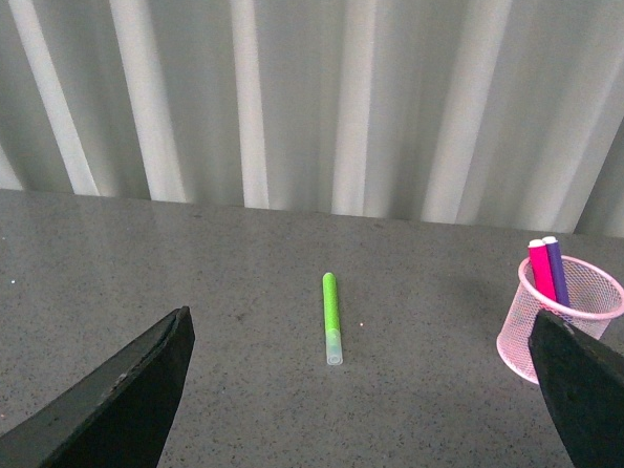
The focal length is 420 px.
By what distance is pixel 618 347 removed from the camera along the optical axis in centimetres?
43.9

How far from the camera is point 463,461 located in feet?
1.08

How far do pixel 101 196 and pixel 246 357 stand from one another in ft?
1.47

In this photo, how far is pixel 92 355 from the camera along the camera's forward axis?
1.356 feet

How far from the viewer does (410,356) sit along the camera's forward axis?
1.388 ft

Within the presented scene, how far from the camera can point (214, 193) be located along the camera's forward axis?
726 millimetres

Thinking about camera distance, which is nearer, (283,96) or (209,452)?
(209,452)

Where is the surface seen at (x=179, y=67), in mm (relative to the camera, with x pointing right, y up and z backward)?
(-188, 236, -598)

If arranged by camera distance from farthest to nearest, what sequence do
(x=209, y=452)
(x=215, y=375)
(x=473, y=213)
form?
(x=473, y=213) → (x=215, y=375) → (x=209, y=452)

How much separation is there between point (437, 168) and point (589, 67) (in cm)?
22.8

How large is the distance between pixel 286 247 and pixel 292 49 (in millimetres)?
270

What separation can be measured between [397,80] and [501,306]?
1.060 ft

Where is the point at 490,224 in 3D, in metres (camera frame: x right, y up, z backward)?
(0.299, 0.017, -0.695)

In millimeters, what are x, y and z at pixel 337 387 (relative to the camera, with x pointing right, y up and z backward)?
(23, -143, -387)

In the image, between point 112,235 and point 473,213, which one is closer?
point 112,235

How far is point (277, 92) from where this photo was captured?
0.58 meters

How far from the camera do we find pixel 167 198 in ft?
2.29

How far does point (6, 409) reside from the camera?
36.0 cm

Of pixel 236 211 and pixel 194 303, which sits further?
pixel 236 211

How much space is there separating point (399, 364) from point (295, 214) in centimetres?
33.3

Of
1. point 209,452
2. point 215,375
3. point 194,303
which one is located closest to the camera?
point 209,452

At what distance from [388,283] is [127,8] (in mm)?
479

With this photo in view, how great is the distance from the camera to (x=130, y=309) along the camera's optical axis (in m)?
0.47
